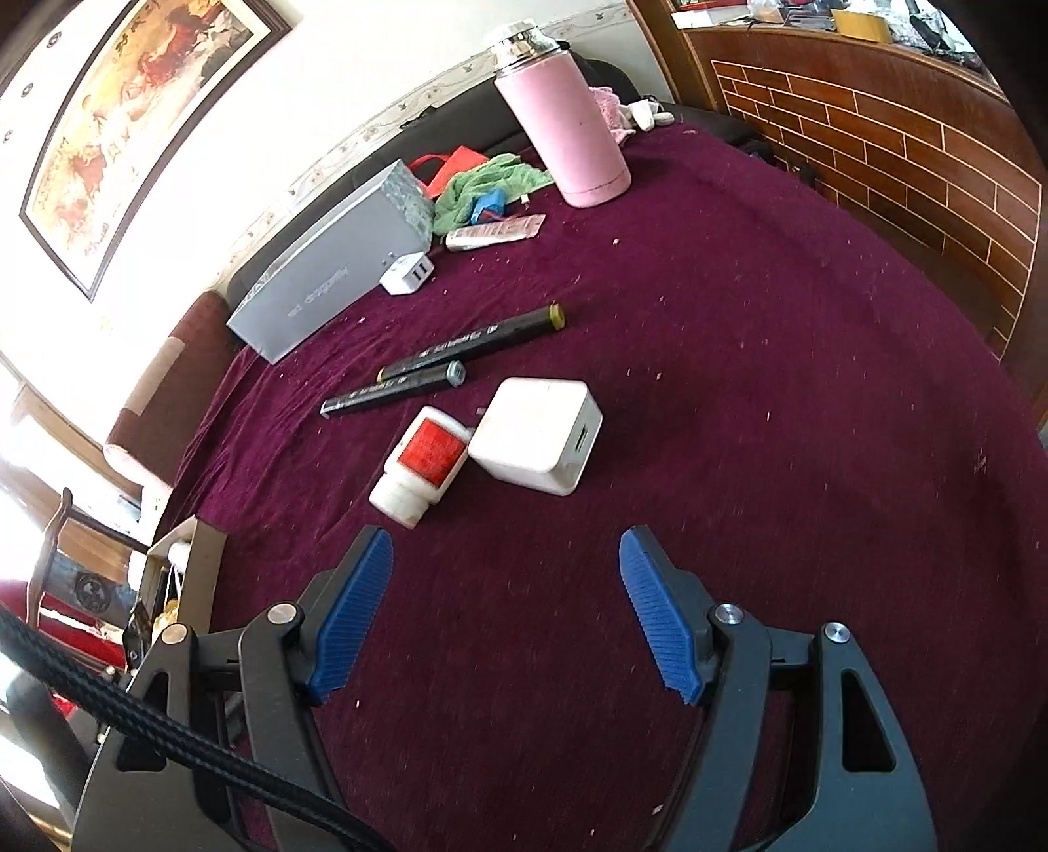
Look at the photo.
- longest side of the white plastic bottle at (x=424, y=463): 6cm.
- the white plastic bottle at (x=424, y=463) physical width: 3cm.
- the white square charger block at (x=536, y=433) camera range: 17cm.
- est. distance the white square charger block at (x=536, y=433) to the white plastic bottle at (x=424, y=463): 6cm.
- lens-to-white plastic bottle at (x=424, y=463) distance: 19cm.
